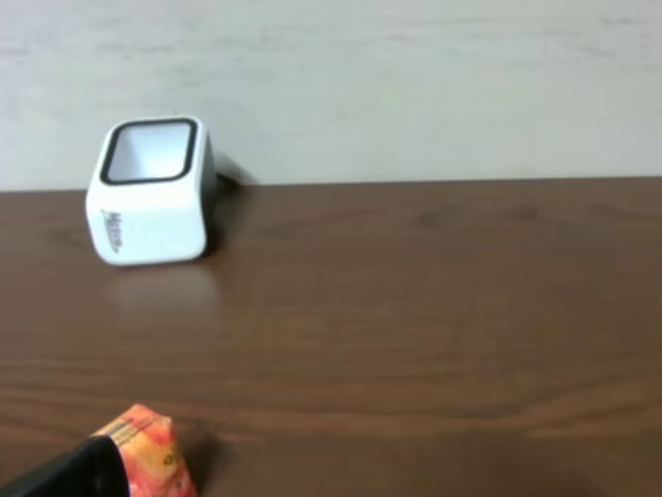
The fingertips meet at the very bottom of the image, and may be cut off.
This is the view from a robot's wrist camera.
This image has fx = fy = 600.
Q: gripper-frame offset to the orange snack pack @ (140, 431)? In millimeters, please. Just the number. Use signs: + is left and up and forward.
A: [116, -93, 125]
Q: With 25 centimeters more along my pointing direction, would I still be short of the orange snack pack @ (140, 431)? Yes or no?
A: no
